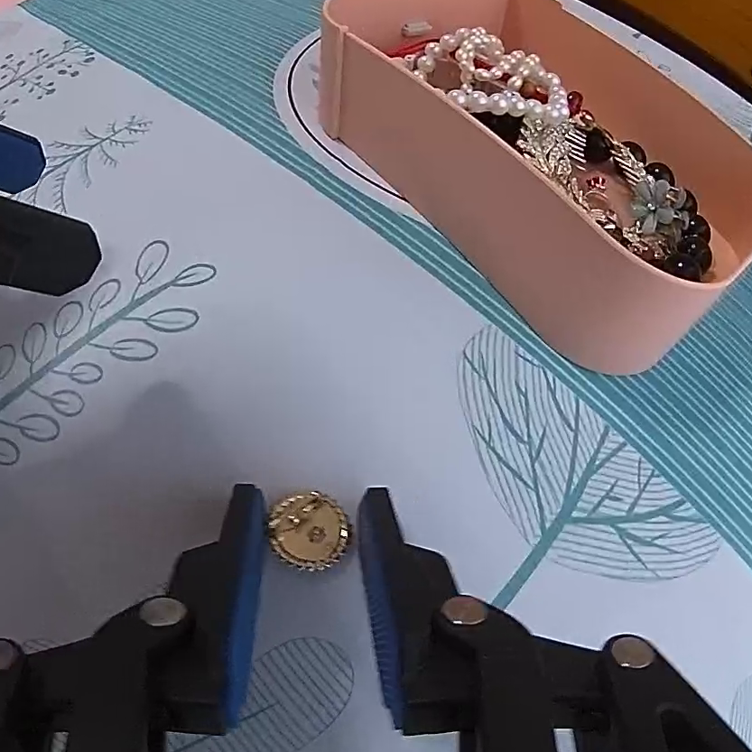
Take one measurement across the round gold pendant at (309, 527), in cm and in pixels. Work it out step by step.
Actual size ≈ 1.9 cm
Edges: (309, 491), (309, 570)
Size in the image = 570 − 491 = 79 px
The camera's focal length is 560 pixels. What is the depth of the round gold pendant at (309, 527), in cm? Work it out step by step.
Distance from the camera = focal length × actual size ÷ size in the image = 560 × 1.9 ÷ 79 = 13.5 cm
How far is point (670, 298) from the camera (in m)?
0.12
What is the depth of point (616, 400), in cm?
15.1
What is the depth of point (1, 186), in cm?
14.6
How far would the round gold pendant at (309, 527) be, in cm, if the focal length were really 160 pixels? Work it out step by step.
Distance from the camera = focal length × actual size ÷ size in the image = 160 × 1.9 ÷ 79 = 3.8 cm
